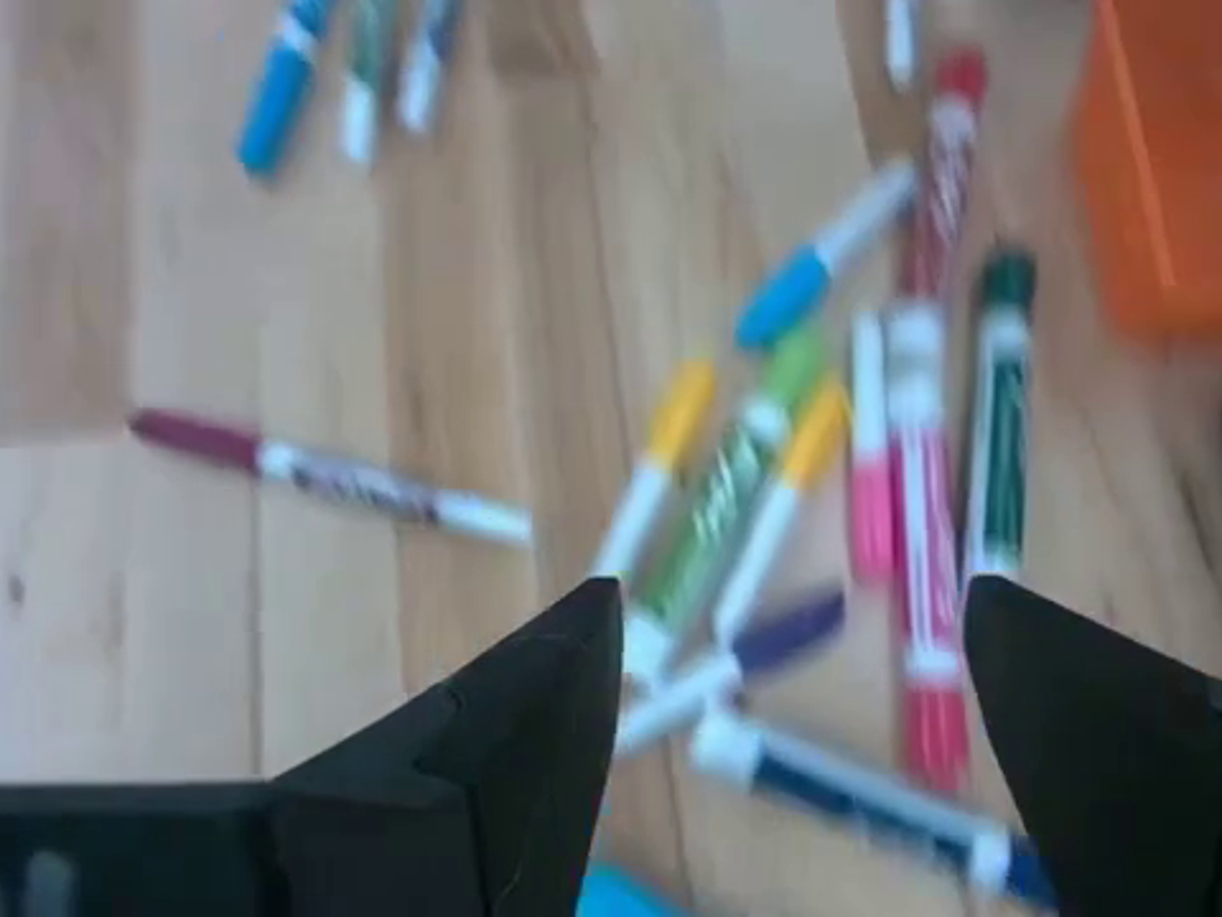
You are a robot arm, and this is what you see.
Does nudging the blue marker near <268, 105> on its right side, as the camera sees it, move it closer or farther, relative to the thick light-green marker near <670, 599>?
[A] closer [B] farther
B
Turn the image a quarter turn counterclockwise. Which of the blue marker near <268, 105> or the thick light-green marker near <670, 599> would then be further left?
[A] the blue marker [B] the thick light-green marker
A
Suppose a detector swapped the horizontal pixel positions of the blue marker near <268, 105> and the thick light-green marker near <670, 599>, with x growing rightward. Would the x-value it gives the thick light-green marker near <670, 599> be too small or too large?
[A] too small [B] too large
A
Suppose the image is mirrored top-to-bottom; is the thick light-green marker near <670, 599> then positioned lower in it than the blue marker near <268, 105>?
[A] yes [B] no
B
